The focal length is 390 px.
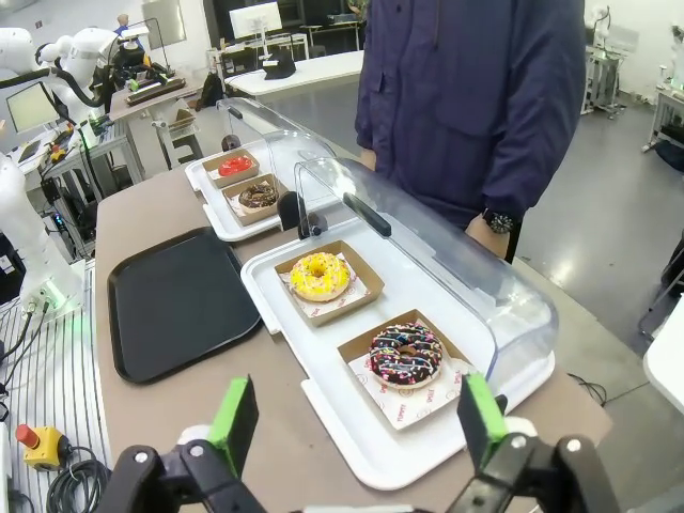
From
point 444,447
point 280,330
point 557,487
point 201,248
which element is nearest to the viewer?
point 557,487

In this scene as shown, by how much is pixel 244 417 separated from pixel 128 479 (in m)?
0.049

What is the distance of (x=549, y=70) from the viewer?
0.441 m

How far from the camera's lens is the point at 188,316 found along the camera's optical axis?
1.997ft

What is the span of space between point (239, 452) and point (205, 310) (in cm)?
53.4

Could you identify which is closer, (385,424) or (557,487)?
(557,487)

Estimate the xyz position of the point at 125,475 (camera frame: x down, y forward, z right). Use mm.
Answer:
(52, 79, -53)

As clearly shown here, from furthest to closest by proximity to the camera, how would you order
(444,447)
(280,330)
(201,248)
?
(201,248)
(280,330)
(444,447)

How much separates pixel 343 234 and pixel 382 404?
35.1 cm

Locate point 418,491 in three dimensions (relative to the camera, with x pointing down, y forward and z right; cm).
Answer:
(23.3, 35.8, 8.6)

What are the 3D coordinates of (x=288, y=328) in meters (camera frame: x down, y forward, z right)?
(0.086, 0.555, -0.069)

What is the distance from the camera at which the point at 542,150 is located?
0.499 metres

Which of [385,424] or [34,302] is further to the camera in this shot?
[34,302]

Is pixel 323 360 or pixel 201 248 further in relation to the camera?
pixel 201 248

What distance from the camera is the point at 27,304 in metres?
0.684

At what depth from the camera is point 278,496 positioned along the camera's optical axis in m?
0.389

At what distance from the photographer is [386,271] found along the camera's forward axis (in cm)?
61.4

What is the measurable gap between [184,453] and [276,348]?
45.5cm

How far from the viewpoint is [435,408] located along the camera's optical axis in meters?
0.408

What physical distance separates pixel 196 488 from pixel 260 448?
0.390 meters

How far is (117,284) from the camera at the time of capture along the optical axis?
0.703 meters

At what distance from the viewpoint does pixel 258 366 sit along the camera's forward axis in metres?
0.524

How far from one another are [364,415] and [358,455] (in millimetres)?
58
